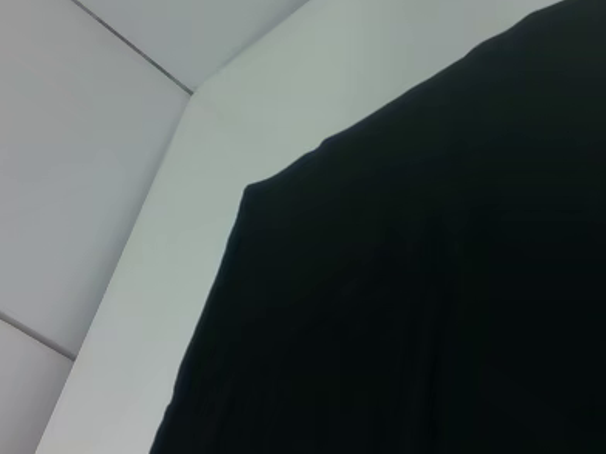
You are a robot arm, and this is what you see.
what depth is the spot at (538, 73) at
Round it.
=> 62 centimeters.
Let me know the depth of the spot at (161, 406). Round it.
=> 79 centimeters.
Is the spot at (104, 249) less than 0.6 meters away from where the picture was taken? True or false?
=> False.
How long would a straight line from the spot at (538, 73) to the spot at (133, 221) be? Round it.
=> 68 centimeters.
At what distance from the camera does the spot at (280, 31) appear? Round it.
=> 114 centimeters.
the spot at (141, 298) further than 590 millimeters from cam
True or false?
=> True.
